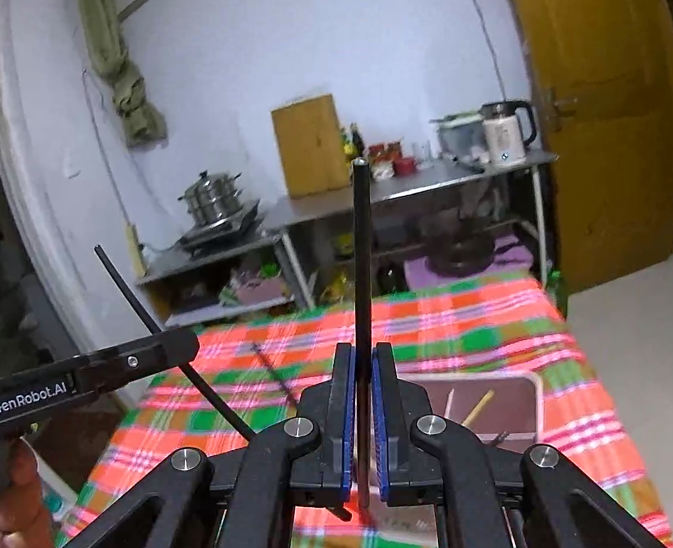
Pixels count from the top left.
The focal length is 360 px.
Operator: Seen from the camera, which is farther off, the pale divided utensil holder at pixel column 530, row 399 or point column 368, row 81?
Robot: point column 368, row 81
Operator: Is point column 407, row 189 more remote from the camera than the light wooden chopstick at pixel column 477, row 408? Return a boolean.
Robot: true
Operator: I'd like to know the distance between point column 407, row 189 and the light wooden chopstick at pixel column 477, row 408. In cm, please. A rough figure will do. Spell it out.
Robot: one hundred fifteen centimetres
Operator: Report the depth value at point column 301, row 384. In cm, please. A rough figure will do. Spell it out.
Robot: fifty-two centimetres
